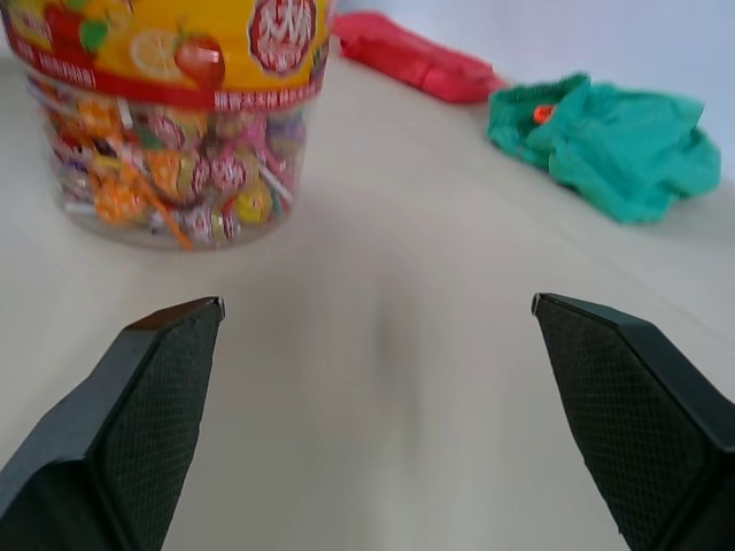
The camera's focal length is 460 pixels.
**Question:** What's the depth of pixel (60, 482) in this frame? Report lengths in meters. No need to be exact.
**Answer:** 0.05 meters

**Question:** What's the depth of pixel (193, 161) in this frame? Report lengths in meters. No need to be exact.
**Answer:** 0.19 meters

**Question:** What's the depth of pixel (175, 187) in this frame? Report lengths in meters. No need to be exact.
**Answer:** 0.20 meters

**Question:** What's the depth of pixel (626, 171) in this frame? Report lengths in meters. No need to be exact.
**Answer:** 0.38 meters

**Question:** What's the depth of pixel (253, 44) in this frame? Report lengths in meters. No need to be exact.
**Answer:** 0.16 meters

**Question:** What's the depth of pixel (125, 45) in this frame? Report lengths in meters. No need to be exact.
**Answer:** 0.15 meters

